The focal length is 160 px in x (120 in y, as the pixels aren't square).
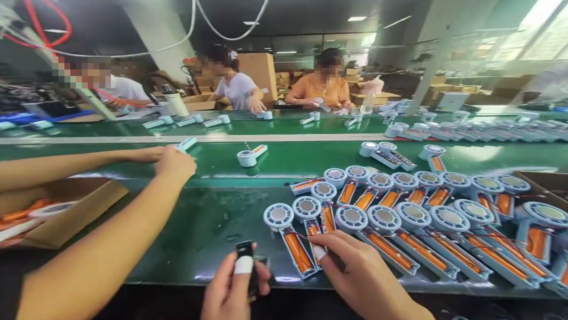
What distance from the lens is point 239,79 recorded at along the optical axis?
1263 mm

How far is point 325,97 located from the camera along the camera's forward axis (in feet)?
3.916

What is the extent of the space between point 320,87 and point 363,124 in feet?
1.692

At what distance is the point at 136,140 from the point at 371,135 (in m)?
1.189

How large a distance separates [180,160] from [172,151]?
40 millimetres

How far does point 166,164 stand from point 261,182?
245 millimetres

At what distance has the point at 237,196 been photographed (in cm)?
44.7

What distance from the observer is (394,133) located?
26.48 inches

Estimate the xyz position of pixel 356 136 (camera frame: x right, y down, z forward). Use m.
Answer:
(0.371, -0.161, 0.767)

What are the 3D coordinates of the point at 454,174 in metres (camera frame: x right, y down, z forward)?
(0.437, 0.051, 0.373)

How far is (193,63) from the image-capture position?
4950mm

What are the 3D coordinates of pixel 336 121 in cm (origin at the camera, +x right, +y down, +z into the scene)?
(58.5, -55.7, 167.1)

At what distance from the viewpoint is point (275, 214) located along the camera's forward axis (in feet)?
1.061

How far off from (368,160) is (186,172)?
625 millimetres

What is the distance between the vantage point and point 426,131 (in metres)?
0.658

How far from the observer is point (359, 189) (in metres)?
0.404

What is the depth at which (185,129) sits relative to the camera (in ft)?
3.528

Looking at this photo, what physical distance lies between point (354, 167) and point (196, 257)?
1.402ft
